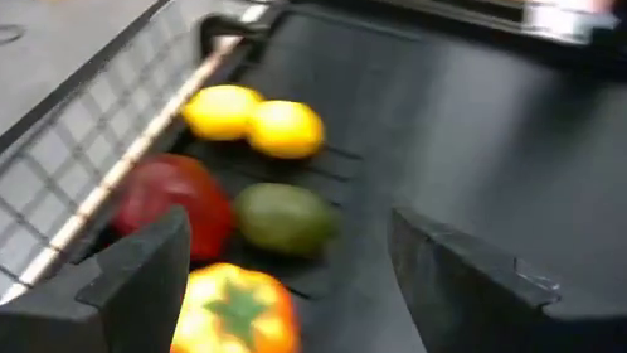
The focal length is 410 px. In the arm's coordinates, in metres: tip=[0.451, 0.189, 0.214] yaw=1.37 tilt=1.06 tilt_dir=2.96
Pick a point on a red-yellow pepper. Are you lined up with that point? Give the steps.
Red-yellow pepper: pixel (224, 323)
Going straight down, the gripper lands: below the picture
Error right in the picture ≈ -0.033 m
Error up in the picture ≈ 0.022 m
Picture right, in the arm's axes = (cos(yaw), sin(yaw)) = (cos(1.37), sin(1.37)) = (0.199, 0.980)
Picture up, in the arm's axes = (-sin(yaw), cos(yaw)) = (-0.980, 0.199)
Move = error right * picture right + error up * picture up = -0.033 * (0.199, 0.980) + 0.022 * (-0.980, 0.199) = (-0.028, -0.028) m
New position = tip + move = (0.451, 0.189) + (-0.028, -0.028) = (0.423, 0.161) m
Length of the move = sqrt((-0.028)^2 + (-0.028)^2) = 0.040 m
Lined up (within 0.02 m)? 0.040 >= 0.02, so no
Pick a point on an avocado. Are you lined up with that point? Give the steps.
Avocado: pixel (286, 217)
Going straight down, the gripper lands: below the picture
Error right in the picture ≈ 0.007 m
Error up in the picture ≈ 0.101 m
Picture right, in the arm's axes = (cos(yaw), sin(yaw)) = (cos(1.37), sin(1.37)) = (0.199, 0.980)
Picture up, in the arm's axes = (-sin(yaw), cos(yaw)) = (-0.980, 0.199)
Move = error right * picture right + error up * picture up = 0.007 * (0.199, 0.980) + 0.101 * (-0.980, 0.199) = (-0.098, 0.027) m
New position = tip + move = (0.451, 0.189) + (-0.098, 0.027) = (0.353, 0.216) m
Length of the move = sqrt((-0.098)^2 + 0.027^2) = 0.102 m
Lined up (within 0.02 m)? 0.102 >= 0.02, so no
